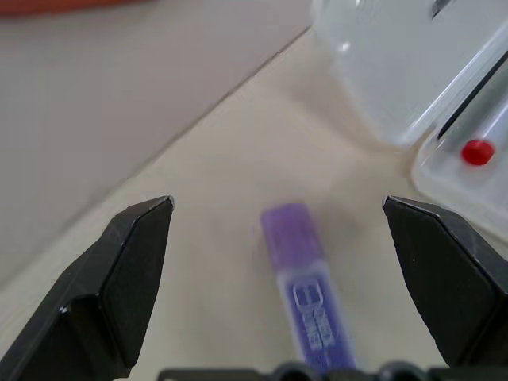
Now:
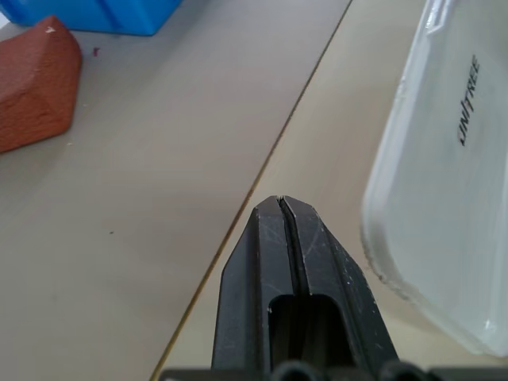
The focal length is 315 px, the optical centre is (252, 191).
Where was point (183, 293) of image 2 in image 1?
[213, 104]
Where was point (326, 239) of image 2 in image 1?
on the gripper
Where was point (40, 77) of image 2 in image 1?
out of view
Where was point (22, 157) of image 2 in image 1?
[133, 12]
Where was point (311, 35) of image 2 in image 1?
out of view
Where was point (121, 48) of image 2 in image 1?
out of view
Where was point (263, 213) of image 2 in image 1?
on the gripper
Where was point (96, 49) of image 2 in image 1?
out of view
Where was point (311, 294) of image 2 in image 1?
on the gripper
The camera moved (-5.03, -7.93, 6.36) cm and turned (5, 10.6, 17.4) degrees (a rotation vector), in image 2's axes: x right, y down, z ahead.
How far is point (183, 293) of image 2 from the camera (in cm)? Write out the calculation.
Same point in image 1: (213, 104)
Lens distortion: small
With the camera's turn undone = (213, 104) rotated by (-5, -10.6, -17.4) degrees = (133, 154)
Parallax in y = 154 - 293 = -139 px
Pixels from centre = 154 - 191 = -37 px
Depth = (focal length * move down - pixels from centre * move ahead) / parallax = (315 * (-7.93) - (-37) * 6.36) / (-139) = (-2497.95 - (-235.32)) / (-139) = -2262.63 / (-139) = 16.3 cm
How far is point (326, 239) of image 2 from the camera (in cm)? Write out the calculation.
Same point in image 1: it moves with the camera, so can't triangulate
Depth by eye: about 7.4 cm
